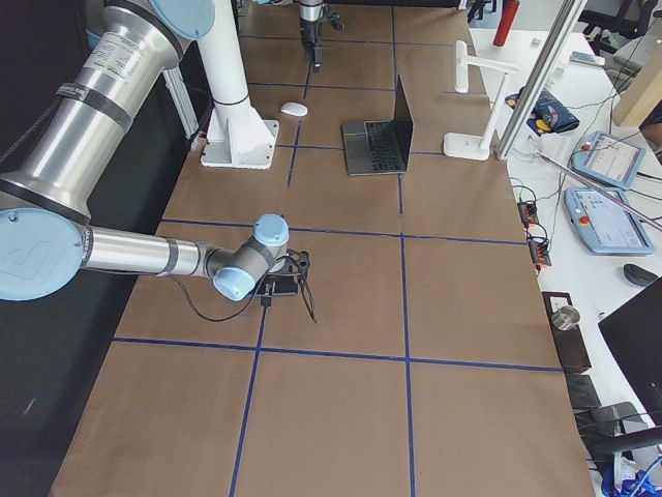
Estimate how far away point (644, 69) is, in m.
1.57
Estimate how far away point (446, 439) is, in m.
0.90
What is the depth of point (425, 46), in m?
1.91
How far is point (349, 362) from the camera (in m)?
1.00
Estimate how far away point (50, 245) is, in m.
0.47
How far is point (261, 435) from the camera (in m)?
0.91
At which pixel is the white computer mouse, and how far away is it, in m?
(288, 108), 1.586 m
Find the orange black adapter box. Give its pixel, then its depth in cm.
(529, 212), 137.9 cm
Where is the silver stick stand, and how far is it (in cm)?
(606, 193), 143.2 cm
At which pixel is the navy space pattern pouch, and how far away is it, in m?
(549, 114), 1.723 m
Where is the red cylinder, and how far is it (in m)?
(505, 22), 2.043 m
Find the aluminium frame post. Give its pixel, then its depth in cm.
(567, 17), 102.1 cm
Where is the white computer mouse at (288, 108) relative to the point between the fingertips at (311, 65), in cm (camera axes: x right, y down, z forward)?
-10.8, 9.0, 18.6
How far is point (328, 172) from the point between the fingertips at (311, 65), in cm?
39.5
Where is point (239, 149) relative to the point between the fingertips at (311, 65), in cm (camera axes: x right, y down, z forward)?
-26.9, 30.3, 1.5
